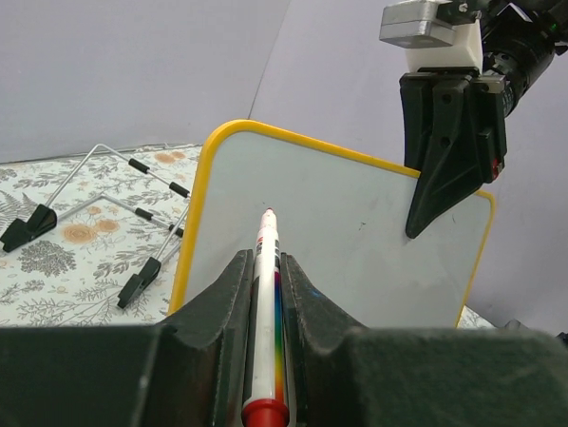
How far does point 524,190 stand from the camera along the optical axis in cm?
66.9

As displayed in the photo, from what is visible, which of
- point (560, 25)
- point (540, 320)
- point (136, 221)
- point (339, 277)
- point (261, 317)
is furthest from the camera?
point (540, 320)

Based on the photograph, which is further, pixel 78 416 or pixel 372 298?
pixel 372 298

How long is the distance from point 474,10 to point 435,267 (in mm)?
214

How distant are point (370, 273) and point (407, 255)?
48mm

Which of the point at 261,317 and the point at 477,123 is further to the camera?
the point at 477,123

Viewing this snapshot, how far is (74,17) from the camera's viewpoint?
1.744ft

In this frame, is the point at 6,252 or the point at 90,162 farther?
the point at 90,162

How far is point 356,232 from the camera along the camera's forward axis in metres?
0.273

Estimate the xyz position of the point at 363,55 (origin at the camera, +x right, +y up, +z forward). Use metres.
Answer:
(0.164, 0.327, 0.777)

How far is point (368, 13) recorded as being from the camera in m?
0.754

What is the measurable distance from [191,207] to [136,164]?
318 millimetres

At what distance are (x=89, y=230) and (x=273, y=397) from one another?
1.595ft

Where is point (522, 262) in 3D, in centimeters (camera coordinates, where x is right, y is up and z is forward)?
(44.1, -8.9, 69.6)

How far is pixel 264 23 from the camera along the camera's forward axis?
827 millimetres

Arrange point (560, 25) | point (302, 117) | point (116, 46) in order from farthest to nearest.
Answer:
point (302, 117) → point (116, 46) → point (560, 25)

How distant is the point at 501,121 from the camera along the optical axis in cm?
29.3

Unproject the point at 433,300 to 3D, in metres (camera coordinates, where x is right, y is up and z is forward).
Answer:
(0.147, -0.086, 0.368)

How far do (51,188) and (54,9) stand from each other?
25.0 cm

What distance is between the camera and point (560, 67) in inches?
23.93

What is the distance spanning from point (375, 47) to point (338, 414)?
0.821m

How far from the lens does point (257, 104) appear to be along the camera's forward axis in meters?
0.952

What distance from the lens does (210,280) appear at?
8.12 inches
